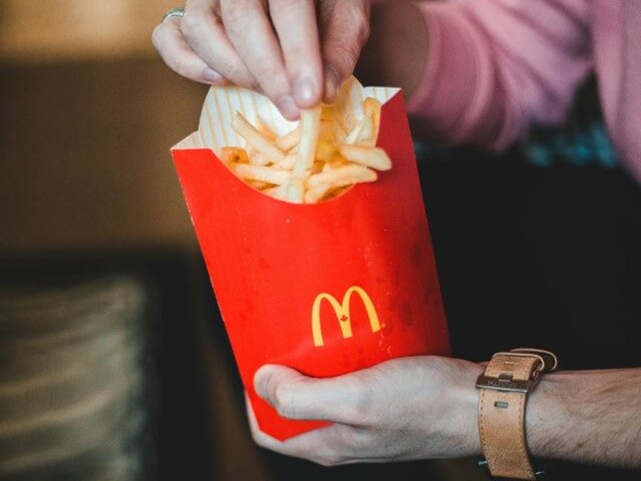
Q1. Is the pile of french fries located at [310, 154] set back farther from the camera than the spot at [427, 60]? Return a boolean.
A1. False

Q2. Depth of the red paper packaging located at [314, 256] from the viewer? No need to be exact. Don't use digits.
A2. Sixty centimetres

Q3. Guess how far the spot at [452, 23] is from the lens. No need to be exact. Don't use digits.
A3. Eighty-four centimetres

